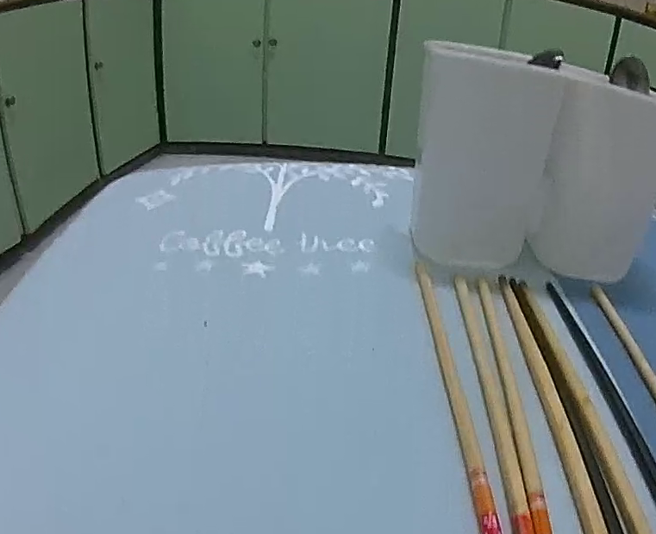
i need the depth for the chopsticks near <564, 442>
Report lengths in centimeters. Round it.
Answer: Somewhere near 18 centimeters.
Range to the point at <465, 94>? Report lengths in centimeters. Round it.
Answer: The point at <465, 94> sits about 25 centimeters away.
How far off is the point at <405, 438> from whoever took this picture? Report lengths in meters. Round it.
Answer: Close to 0.19 meters.
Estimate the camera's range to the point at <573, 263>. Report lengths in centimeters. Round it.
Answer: 30 centimeters or so.
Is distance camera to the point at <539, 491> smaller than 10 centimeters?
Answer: no
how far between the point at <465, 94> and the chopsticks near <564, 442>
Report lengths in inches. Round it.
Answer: Looks like 7 inches.
